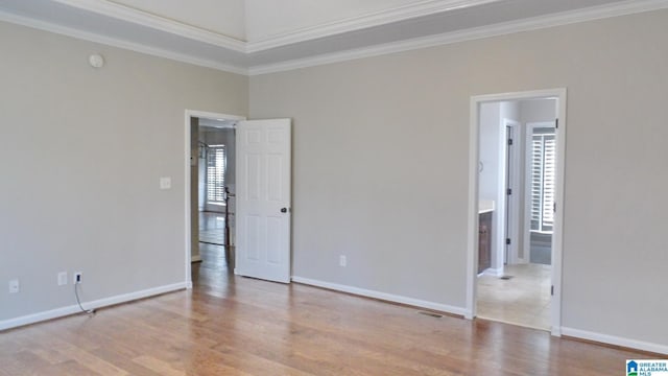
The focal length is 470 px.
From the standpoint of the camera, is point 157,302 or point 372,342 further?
point 157,302

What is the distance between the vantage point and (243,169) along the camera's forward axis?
6027mm

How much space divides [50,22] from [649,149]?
505 centimetres

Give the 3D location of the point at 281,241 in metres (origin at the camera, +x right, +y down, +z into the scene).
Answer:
(-0.64, 0.65, 5.74)

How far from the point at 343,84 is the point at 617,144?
108 inches

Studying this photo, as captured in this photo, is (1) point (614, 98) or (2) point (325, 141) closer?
(1) point (614, 98)

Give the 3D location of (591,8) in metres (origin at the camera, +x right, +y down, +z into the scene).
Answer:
(2.02, -1.40, 3.71)

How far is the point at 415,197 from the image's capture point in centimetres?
477

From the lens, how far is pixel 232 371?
3287mm

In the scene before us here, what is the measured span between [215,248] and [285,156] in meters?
3.13

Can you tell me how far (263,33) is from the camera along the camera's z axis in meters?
5.08

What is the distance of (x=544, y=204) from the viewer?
8578 mm

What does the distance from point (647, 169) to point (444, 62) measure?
195 cm

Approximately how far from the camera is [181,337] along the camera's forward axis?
3.91 metres

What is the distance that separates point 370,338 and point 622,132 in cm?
259

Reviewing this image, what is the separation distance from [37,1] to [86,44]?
0.83 meters

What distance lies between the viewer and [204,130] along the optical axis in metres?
13.1

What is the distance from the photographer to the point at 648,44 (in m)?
3.56

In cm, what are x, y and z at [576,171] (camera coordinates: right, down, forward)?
(200, -13, 389)

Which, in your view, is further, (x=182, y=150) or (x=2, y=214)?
(x=182, y=150)

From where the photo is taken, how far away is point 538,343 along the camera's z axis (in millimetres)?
3828
